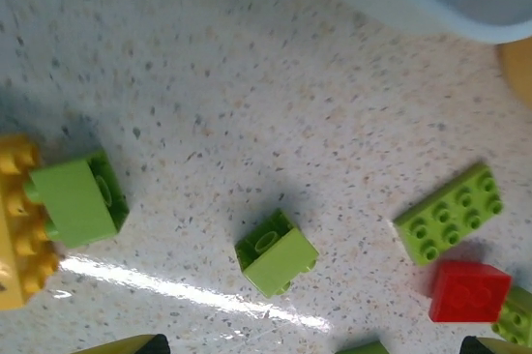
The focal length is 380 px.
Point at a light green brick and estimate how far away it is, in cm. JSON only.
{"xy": [276, 251], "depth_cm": 16.7}
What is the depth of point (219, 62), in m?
0.167
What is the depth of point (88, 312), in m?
0.182
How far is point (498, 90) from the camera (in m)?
0.212
